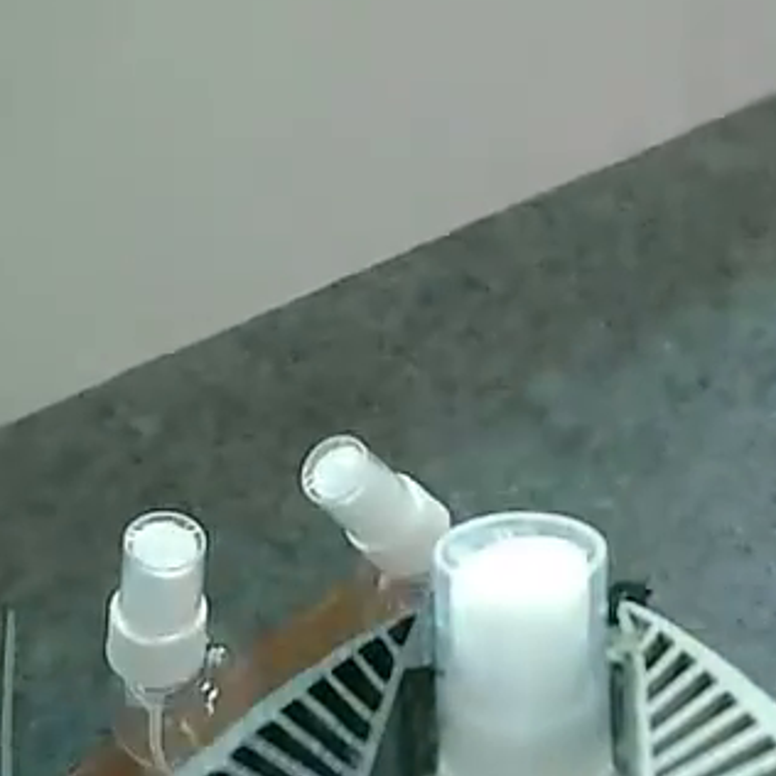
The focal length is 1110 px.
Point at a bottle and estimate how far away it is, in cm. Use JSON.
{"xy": [163, 656], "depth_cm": 25.3}
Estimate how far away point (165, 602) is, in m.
0.243
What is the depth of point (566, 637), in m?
0.128
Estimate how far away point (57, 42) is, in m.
0.369
